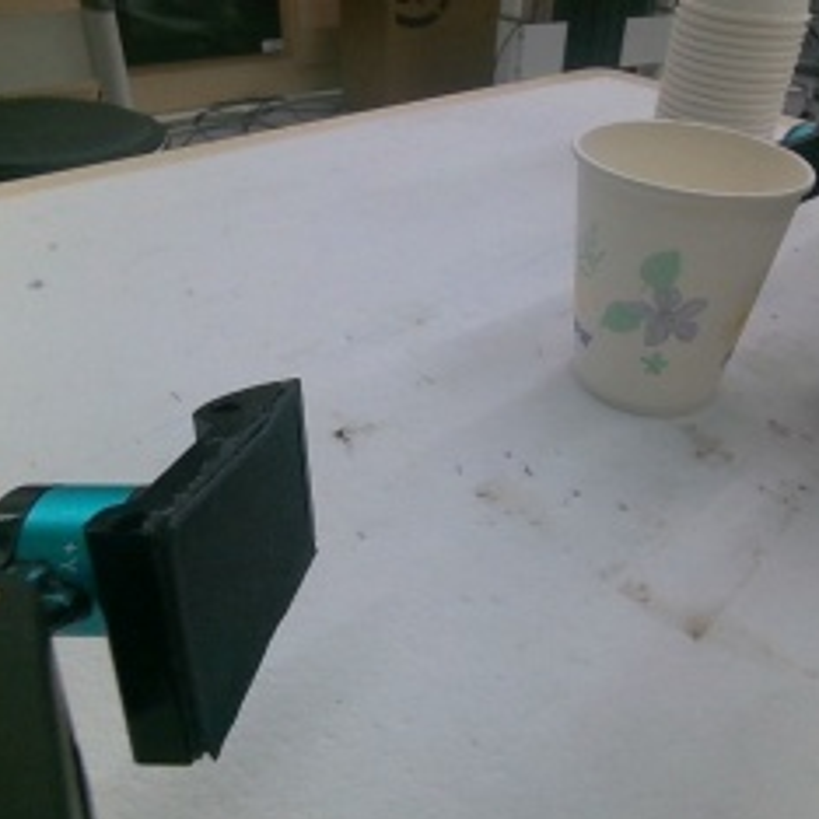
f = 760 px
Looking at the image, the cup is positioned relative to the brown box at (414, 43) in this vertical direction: down.
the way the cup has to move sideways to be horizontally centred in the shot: left.
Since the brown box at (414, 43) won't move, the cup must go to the left in the image to meet it.
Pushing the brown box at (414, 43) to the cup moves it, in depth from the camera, closer
